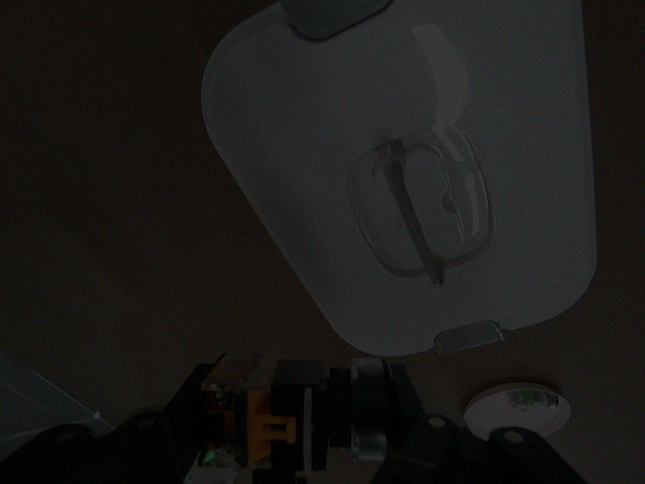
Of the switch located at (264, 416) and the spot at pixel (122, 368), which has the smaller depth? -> The closer one is the switch located at (264, 416).
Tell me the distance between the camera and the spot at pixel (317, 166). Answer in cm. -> It's 27.7 centimeters away.
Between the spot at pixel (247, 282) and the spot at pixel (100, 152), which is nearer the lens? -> the spot at pixel (100, 152)
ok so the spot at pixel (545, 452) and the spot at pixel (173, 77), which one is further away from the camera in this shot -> My answer is the spot at pixel (173, 77).
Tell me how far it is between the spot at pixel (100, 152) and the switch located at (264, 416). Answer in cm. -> It's about 43.1 centimeters.
